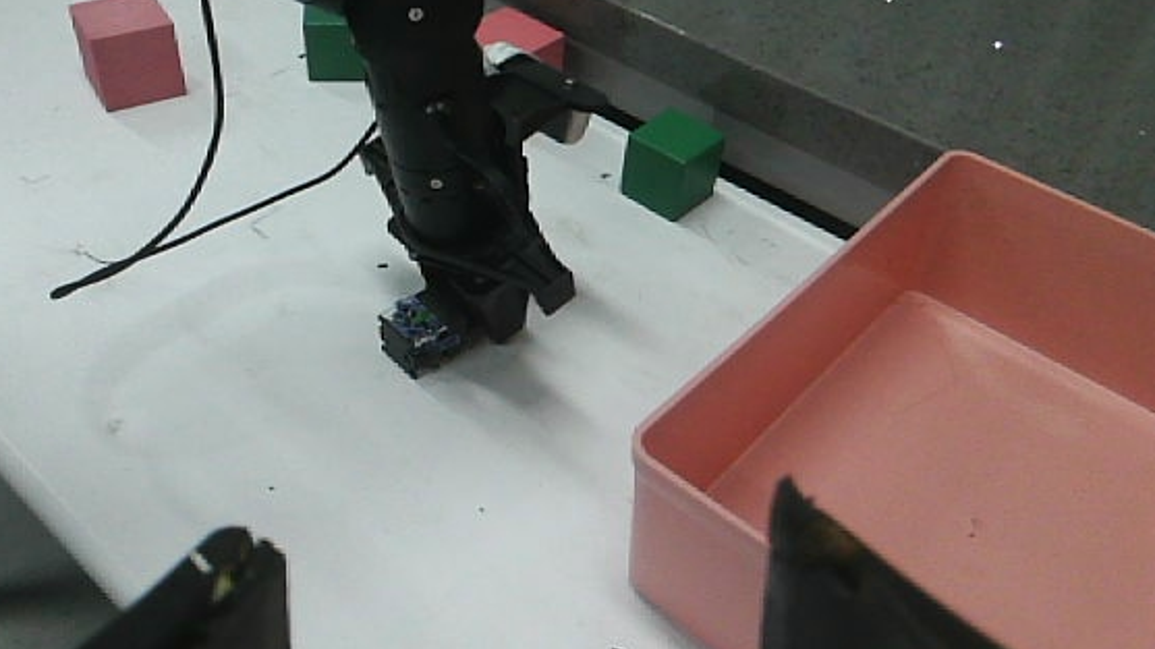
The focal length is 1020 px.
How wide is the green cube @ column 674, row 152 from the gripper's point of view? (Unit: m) 0.065 metres or so.
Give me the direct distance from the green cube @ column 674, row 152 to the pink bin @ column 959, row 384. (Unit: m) ~0.223 metres
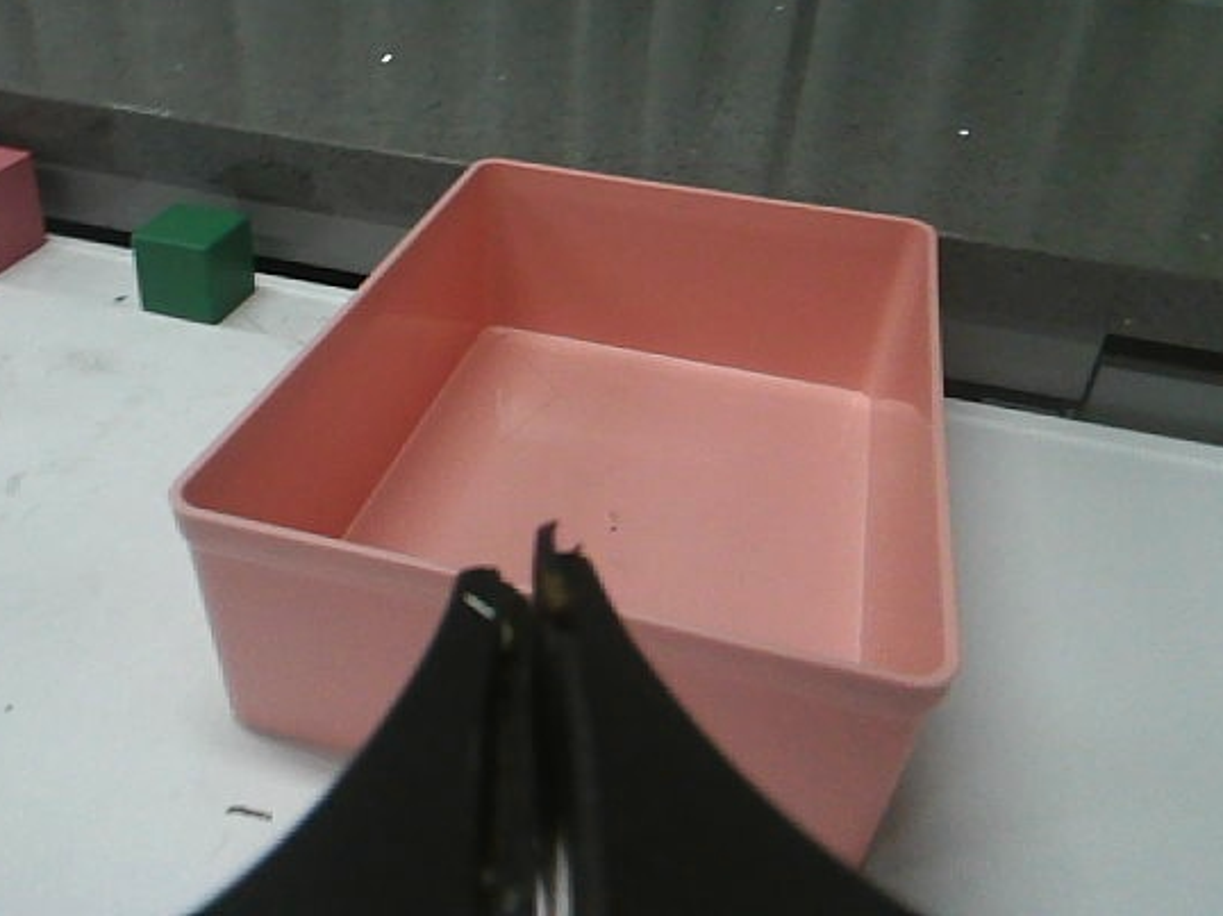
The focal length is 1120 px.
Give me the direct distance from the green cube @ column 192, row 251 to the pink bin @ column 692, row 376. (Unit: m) ~0.284 metres
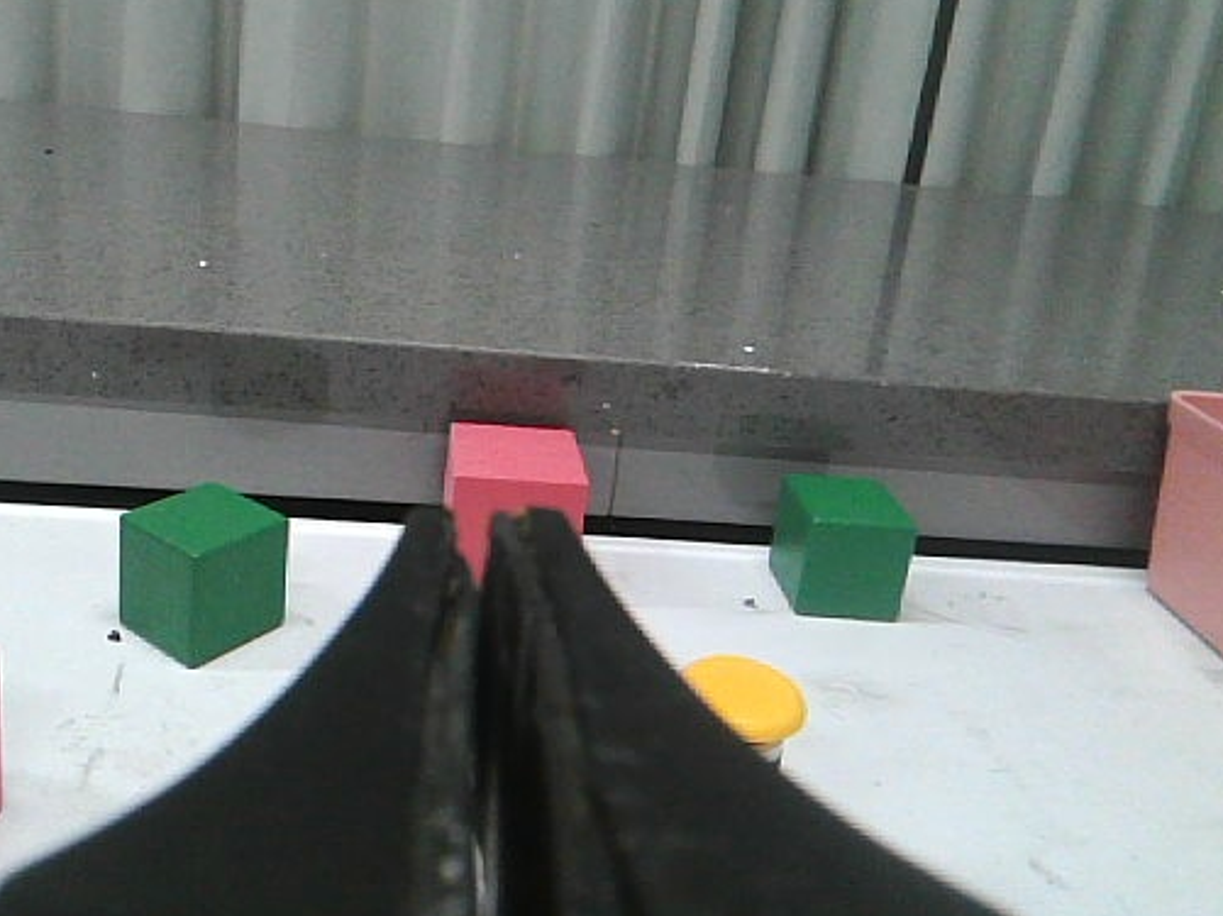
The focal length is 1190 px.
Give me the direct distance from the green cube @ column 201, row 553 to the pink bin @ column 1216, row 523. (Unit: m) ~0.449 metres
